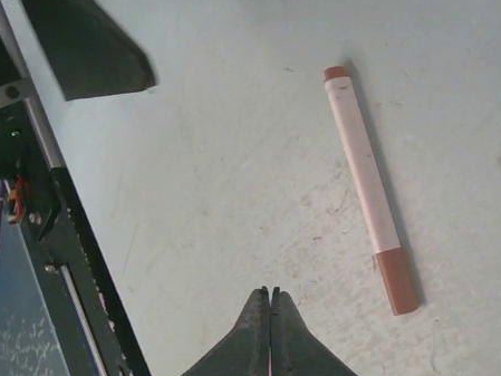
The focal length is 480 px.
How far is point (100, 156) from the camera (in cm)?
41.7
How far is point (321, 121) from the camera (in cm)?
25.1
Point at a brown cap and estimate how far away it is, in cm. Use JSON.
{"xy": [392, 260], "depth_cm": 22.5}
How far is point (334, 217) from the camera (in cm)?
25.3
